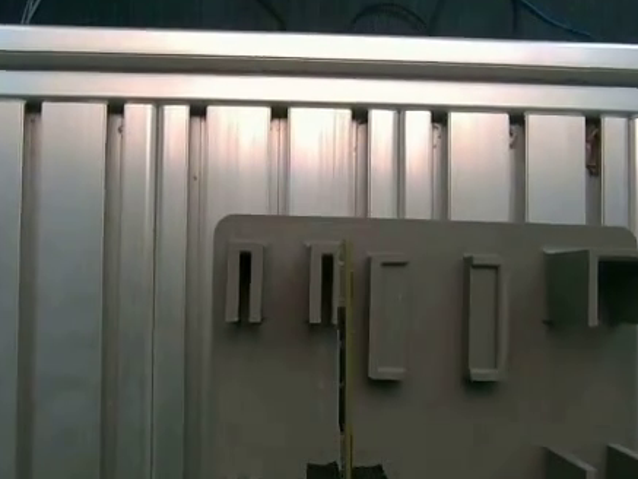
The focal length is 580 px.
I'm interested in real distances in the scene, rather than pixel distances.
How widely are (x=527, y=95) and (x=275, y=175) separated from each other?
0.437ft

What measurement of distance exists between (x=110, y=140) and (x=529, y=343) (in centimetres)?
22.7

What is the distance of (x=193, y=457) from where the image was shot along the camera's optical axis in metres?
0.27

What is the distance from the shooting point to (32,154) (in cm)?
28.3

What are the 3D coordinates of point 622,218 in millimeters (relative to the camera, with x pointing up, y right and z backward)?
(11, 153, -294)

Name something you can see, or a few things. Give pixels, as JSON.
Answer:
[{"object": "ram", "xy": [342, 349]}]

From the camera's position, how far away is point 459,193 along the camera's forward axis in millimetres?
289

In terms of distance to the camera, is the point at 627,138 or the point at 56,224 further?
the point at 627,138

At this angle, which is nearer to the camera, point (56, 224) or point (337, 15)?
point (56, 224)

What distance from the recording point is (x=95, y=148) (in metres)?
0.28

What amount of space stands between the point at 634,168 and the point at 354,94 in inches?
5.83

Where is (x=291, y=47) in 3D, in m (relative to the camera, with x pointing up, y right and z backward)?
(0.094, -0.014, -0.288)

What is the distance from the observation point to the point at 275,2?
1142 millimetres

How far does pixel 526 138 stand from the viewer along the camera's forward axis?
295mm

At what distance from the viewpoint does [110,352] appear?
27.4 centimetres

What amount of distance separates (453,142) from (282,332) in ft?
0.41

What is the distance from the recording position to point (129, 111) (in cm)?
28.2

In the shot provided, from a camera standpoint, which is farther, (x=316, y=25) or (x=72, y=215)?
(x=316, y=25)
